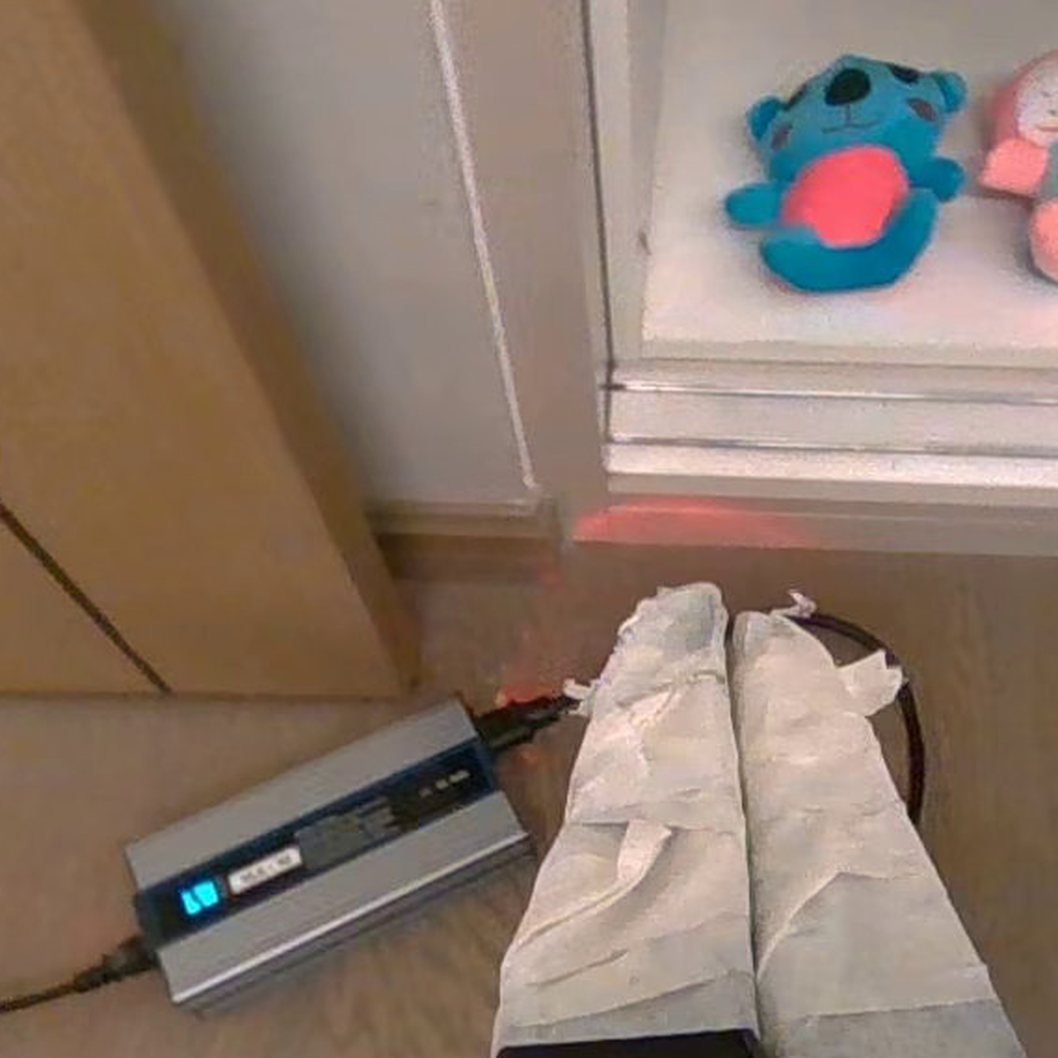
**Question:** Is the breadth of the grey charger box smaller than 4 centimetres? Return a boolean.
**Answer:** False

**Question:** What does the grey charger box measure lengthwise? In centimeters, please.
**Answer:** 22.2

